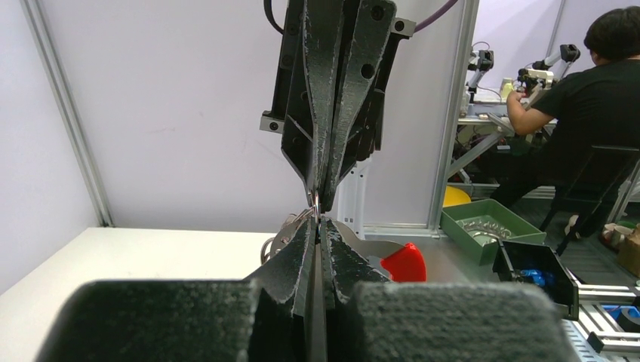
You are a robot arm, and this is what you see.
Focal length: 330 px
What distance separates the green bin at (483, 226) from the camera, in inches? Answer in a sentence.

The green bin at (483, 226) is at a depth of 37.6 inches.

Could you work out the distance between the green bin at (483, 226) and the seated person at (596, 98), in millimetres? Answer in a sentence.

The 3D distance between the green bin at (483, 226) and the seated person at (596, 98) comes to 995 millimetres.

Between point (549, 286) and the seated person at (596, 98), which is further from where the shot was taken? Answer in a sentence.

Of the seated person at (596, 98) and point (549, 286), the more distant from the viewpoint is the seated person at (596, 98).

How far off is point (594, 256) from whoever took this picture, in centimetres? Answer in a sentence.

Measured from the camera, point (594, 256) is 209.1 centimetres away.

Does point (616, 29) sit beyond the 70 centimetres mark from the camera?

yes

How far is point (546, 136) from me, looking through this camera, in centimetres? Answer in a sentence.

Seen from the camera, point (546, 136) lies at a depth of 181.2 centimetres.

